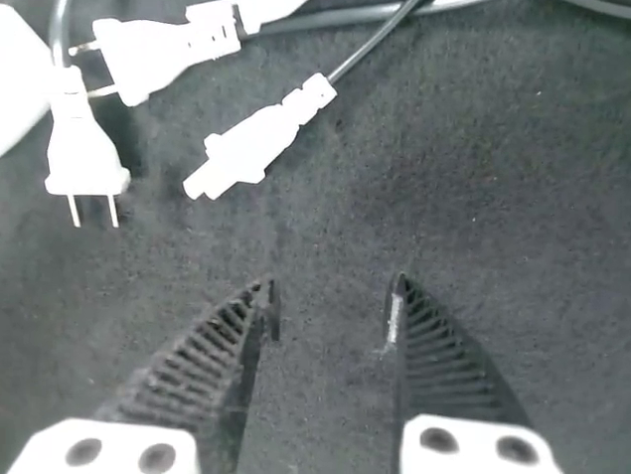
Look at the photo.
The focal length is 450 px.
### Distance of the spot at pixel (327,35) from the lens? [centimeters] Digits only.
13.5

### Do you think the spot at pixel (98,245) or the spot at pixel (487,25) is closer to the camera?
spot at pixel (487,25)

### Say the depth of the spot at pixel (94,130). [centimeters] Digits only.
13.6

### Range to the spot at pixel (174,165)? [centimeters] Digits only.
15.1

